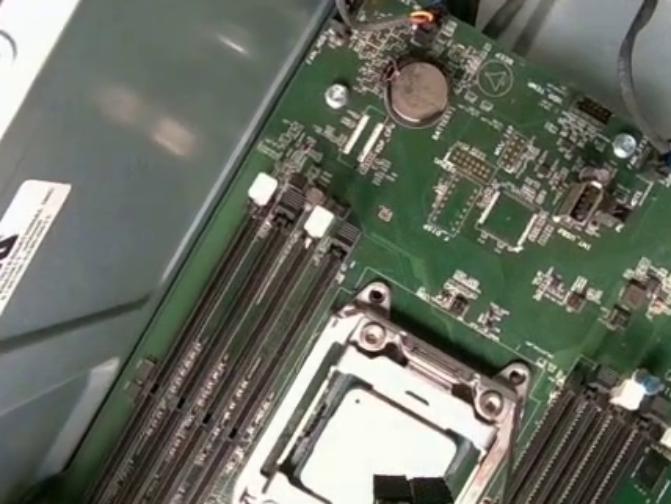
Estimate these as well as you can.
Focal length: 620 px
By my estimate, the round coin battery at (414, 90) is 21cm from the camera.
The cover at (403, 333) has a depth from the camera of 21cm.
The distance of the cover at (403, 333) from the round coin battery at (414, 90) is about 8cm.
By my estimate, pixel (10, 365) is 13cm from the camera.
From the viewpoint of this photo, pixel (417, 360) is 21cm away.
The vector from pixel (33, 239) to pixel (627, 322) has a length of 19cm.
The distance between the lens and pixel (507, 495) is 21cm.
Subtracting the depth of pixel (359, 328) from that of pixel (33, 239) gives -10cm.
